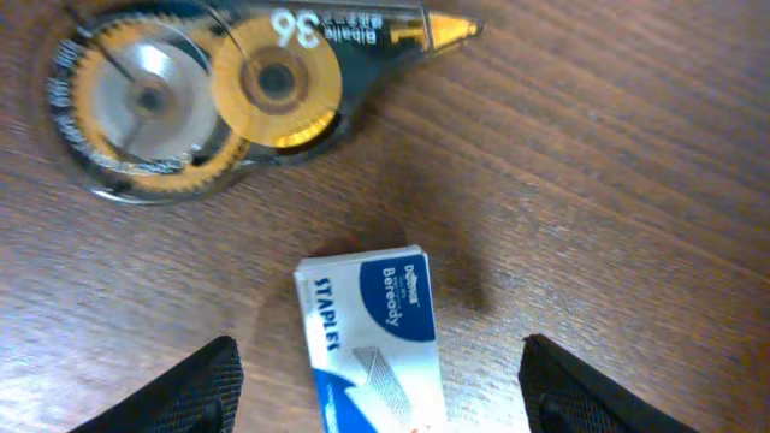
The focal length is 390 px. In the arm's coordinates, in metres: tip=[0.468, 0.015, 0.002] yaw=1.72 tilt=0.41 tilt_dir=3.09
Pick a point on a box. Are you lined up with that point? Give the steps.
Box: pixel (365, 290)
Going straight down, the gripper lands at: (381, 355)
Error right in the image: about -0.003 m
Error up in the image: about 0.018 m
Image right, in the arm's axes = (cos(yaw), sin(yaw)) = (cos(1.72), sin(1.72)) = (-0.149, 0.989)
Image up, in the arm's axes = (-sin(yaw), cos(yaw)) = (-0.989, -0.149)
Move = error right * image right + error up * image up = -0.003 * (-0.149, 0.989) + 0.018 * (-0.989, -0.149) = (-0.017, -0.006) m
Target = tip + move = (0.468, 0.015) + (-0.017, -0.006) = (0.451, 0.009) m
Length of the move = sqrt((-0.017)^2 + (-0.006)^2) = 0.018 m
Lined up (within 0.02 m)? 0.018 < 0.02, so yes
